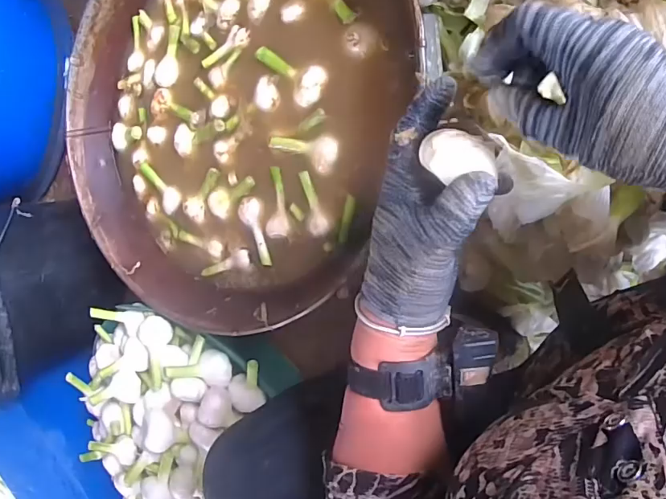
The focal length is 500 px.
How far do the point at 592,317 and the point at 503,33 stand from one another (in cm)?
22.2

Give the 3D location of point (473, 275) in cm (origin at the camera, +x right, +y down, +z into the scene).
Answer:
(18.1, 3.5, 62.1)

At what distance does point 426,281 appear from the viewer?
0.941 feet

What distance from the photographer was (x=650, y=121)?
0.618 feet

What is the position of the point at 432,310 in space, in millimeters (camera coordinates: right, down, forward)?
(62, 39, 306)

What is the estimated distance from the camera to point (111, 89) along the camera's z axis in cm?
78.0

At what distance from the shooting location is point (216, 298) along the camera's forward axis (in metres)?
0.731

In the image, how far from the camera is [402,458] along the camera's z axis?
0.320m

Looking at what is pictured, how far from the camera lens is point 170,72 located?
0.712 meters

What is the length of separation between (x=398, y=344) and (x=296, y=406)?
0.570 feet

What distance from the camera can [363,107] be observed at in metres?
0.597

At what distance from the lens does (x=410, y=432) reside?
1.062ft

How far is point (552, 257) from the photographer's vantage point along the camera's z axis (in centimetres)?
49.9

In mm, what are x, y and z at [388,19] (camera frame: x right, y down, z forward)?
(56, -283, 566)
